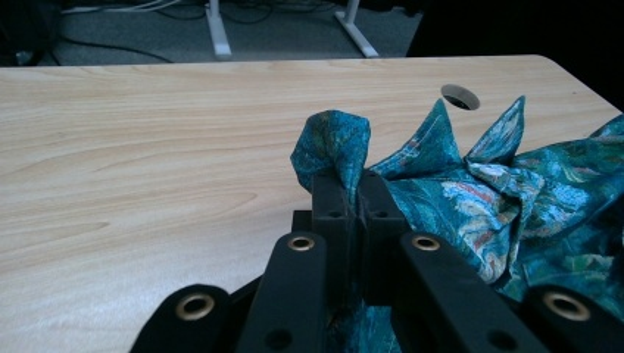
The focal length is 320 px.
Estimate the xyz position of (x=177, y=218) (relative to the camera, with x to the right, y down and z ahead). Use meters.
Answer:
(-0.093, 0.028, 0.219)

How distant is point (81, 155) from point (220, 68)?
0.517ft

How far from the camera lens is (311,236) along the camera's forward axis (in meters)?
0.073

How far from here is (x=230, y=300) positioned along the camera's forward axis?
6.0 centimetres

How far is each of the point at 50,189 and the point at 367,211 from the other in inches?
9.20

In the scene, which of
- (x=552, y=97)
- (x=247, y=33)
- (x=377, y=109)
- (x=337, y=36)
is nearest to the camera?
(x=377, y=109)

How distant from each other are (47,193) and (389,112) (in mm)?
301

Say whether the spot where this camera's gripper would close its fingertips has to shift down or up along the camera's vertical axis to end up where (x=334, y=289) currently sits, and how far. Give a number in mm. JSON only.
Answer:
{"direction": "down", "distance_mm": 21}

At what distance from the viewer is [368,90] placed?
0.361m

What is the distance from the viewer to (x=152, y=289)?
0.617ft

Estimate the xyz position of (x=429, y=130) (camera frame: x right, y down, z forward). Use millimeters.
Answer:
(63, -25, 171)

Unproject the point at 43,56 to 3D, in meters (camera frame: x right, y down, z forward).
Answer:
(-0.985, -0.441, 1.161)

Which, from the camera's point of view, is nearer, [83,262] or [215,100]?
[83,262]

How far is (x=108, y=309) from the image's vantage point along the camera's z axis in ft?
0.580

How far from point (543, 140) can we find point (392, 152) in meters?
0.201

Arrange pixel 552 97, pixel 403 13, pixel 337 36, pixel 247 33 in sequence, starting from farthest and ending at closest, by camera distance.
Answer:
1. pixel 403 13
2. pixel 337 36
3. pixel 247 33
4. pixel 552 97

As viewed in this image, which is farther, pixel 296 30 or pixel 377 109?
pixel 296 30

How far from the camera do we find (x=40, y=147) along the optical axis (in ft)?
0.765

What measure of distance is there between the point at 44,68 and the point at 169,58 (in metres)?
1.176

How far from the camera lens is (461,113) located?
0.366 meters

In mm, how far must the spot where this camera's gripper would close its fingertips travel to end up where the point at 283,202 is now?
135

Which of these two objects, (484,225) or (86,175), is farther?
(86,175)

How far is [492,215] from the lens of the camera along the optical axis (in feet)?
0.513

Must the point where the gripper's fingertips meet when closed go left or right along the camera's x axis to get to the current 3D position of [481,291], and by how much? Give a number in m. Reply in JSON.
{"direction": "right", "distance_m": 0.020}

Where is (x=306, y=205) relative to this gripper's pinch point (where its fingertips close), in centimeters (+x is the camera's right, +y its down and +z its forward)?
(-1.4, 1.4, 13.4)

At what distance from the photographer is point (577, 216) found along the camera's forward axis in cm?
17.1

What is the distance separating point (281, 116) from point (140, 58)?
4.191ft
